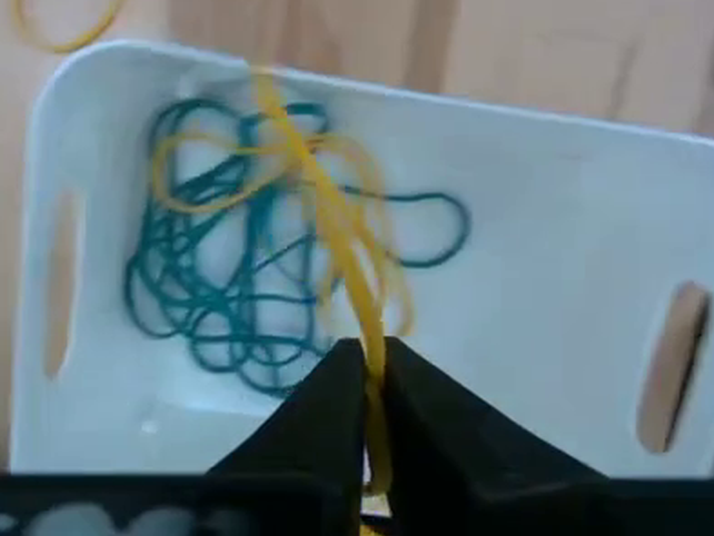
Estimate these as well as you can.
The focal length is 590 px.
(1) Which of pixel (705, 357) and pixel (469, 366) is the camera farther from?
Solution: pixel (469, 366)
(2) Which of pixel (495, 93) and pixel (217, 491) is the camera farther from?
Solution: pixel (495, 93)
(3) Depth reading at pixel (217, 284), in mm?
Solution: 227
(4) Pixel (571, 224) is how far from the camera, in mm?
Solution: 240
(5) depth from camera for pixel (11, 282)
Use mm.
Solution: 222
